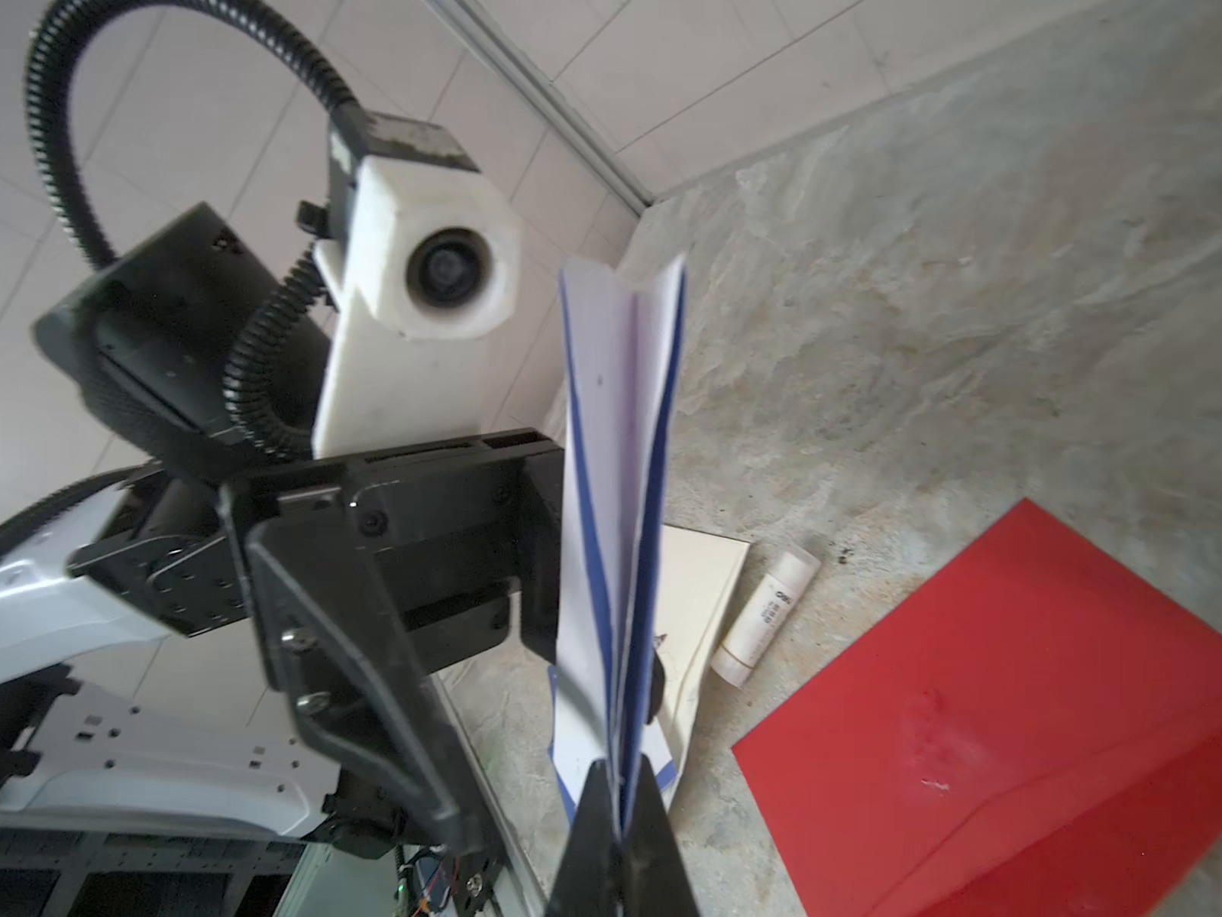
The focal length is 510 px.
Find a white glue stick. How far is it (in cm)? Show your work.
Pixel: (783, 584)
Endpoints: (722, 677), (805, 551)
Size in the image = √((805 - 722)² + (677 - 551)²) = 151 px
Physical size ≈ 9.6 cm
Distance from the camera = focal length · physical size / size in the image = 510 · 9.6 / 151 = 32.4 cm
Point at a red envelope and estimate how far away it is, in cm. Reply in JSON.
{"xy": [1033, 743], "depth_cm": 23.1}
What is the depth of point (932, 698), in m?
0.267
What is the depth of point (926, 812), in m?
0.250
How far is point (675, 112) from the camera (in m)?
0.647
